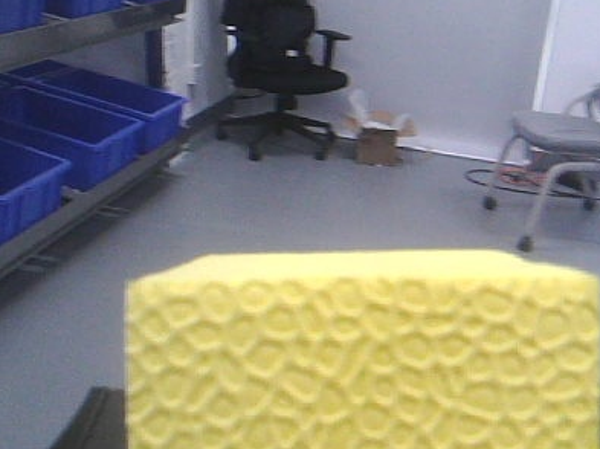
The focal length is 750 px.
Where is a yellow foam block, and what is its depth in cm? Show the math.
Location: (362, 428)
Opposite edges: (130, 436), (599, 436)
Size in pixels = 599 − 130 = 469 px
Actual size ≈ 5.3 cm
Depth = focal length × actual size ÷ size in pixels = 750 × 5.3 ÷ 469 = 8.5 cm
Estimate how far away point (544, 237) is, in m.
3.112
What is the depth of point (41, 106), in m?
2.753
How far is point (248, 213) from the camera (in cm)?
304.1
